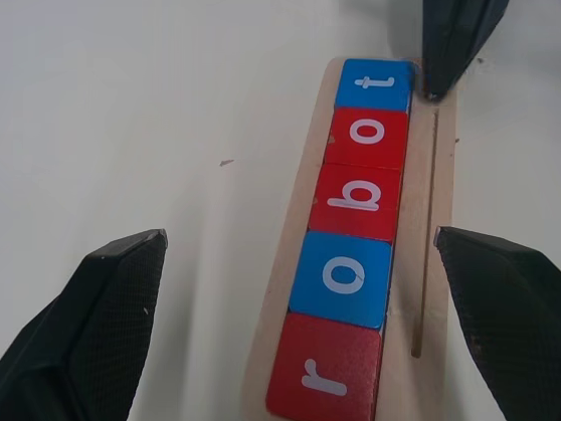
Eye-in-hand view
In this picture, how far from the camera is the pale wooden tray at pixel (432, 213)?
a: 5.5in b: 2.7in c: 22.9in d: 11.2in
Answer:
a: 5.5in
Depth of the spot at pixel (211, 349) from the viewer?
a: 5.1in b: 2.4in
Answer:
a: 5.1in
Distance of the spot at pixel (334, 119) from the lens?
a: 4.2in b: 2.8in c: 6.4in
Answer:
c: 6.4in
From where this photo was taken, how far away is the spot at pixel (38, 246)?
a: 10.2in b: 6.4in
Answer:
b: 6.4in
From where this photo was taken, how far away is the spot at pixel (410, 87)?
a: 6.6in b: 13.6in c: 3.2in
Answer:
a: 6.6in
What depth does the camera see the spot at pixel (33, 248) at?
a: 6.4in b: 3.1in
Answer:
a: 6.4in
